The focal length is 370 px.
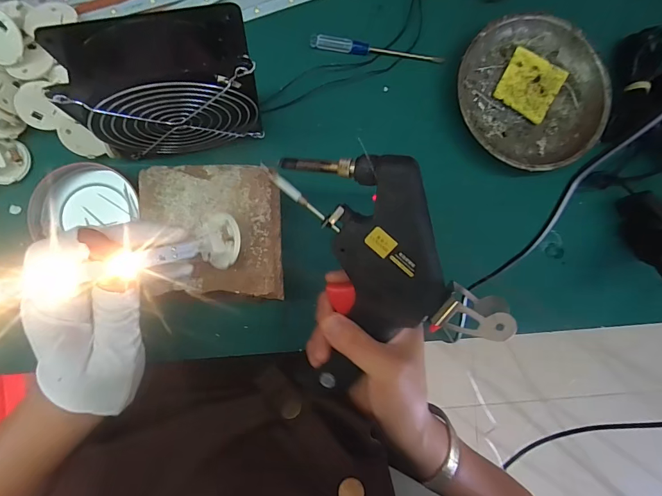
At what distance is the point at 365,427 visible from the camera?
0.26 meters

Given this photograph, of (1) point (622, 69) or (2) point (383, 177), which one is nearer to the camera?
(2) point (383, 177)

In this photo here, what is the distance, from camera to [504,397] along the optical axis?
594mm

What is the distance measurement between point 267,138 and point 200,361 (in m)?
0.21

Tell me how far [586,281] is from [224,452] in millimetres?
361

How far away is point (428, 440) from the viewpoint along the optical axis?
0.28m

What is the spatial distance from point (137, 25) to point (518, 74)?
331 millimetres

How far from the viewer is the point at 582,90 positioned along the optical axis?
0.37 metres

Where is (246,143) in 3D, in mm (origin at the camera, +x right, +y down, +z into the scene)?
(-77, -94, 332)

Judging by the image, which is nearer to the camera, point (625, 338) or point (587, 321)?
point (587, 321)

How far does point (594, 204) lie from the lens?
1.199 feet

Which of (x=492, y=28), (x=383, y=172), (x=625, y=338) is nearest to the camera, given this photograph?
(x=383, y=172)

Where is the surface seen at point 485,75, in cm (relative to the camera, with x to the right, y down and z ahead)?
(14.8, -16.6, 36.5)

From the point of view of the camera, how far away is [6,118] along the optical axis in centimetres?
28.3

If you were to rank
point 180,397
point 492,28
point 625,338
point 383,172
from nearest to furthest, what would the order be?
point 383,172, point 180,397, point 492,28, point 625,338

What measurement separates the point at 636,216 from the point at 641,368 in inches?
6.76

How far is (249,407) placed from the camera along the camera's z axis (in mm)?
289

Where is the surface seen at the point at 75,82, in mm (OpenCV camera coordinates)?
(-153, -99, 216)

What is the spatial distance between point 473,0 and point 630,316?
34.7 centimetres

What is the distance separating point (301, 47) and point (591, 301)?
372 mm

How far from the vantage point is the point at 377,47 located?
0.36 m

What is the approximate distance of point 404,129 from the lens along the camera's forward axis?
14.38 inches

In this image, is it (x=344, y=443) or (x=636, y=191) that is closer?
(x=344, y=443)
